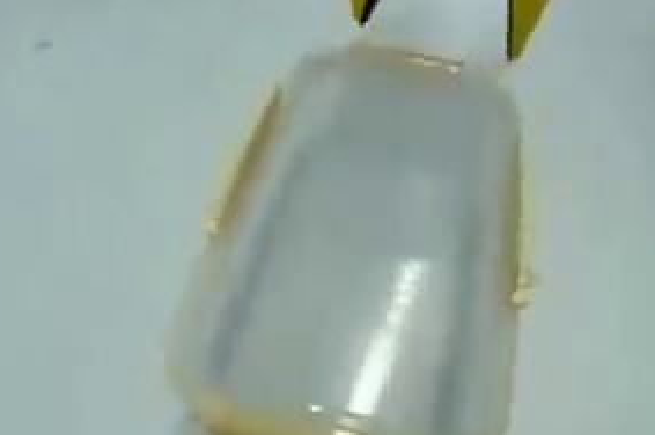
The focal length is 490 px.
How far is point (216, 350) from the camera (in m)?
0.215
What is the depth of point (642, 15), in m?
0.414
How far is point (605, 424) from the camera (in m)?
0.201
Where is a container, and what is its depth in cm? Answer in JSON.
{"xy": [299, 352], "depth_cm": 21.3}
